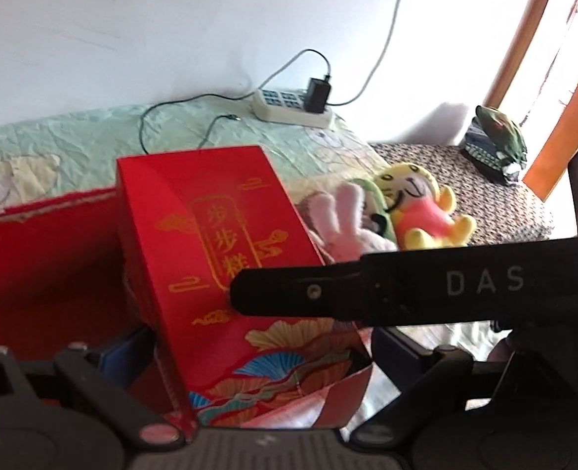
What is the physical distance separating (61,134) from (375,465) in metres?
0.660

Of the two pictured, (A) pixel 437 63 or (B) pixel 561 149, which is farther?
(B) pixel 561 149

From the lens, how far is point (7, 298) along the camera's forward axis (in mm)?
282

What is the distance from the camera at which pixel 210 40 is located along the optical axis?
2.123ft

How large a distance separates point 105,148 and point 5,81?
0.246 meters

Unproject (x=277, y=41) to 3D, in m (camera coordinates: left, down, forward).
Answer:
(0.020, -0.425, 0.729)

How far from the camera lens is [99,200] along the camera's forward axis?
0.909ft

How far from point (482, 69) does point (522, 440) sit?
4.958 feet

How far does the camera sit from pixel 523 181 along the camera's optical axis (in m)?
1.400

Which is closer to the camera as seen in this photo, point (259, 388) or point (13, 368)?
point (13, 368)

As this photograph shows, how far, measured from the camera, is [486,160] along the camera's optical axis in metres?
1.202

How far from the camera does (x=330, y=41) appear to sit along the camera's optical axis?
2.609ft

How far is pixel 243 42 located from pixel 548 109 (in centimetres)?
155.5

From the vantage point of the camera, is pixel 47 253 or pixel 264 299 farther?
pixel 47 253

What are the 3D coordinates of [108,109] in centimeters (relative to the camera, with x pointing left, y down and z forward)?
(34.2, -24.1, 61.5)

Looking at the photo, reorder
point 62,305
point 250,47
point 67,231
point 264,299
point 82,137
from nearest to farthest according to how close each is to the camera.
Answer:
point 264,299, point 67,231, point 62,305, point 82,137, point 250,47

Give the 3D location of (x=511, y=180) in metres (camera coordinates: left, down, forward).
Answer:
(-0.833, -0.202, 1.187)

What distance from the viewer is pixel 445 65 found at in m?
1.078

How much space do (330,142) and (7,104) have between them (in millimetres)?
641

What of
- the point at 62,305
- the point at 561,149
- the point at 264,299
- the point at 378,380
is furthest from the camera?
the point at 561,149

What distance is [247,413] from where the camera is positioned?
0.385ft

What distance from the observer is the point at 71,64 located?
52.2cm
